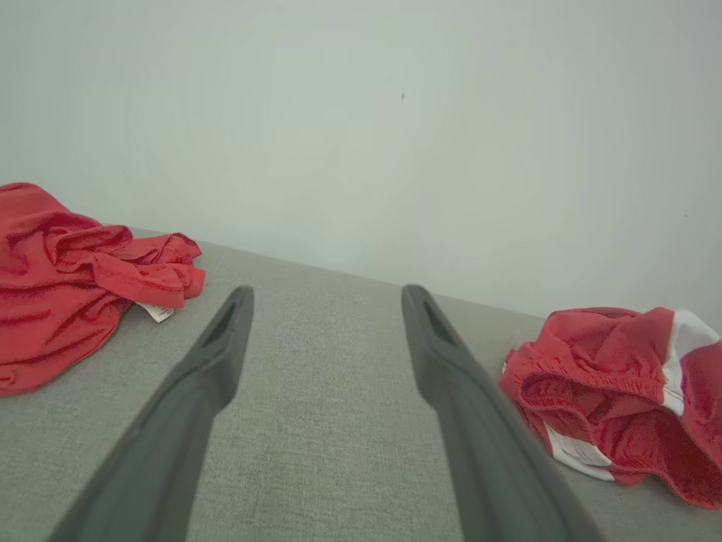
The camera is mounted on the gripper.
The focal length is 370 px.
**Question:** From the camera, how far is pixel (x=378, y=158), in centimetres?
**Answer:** 61.1

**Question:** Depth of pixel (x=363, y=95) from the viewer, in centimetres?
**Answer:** 57.4

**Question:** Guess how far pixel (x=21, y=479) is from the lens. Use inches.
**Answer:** 6.5

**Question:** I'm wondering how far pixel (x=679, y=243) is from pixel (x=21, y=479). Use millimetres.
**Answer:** 971

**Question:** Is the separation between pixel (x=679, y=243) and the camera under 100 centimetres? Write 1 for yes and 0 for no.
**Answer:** 1

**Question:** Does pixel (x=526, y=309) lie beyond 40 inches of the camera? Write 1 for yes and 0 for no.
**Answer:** 0

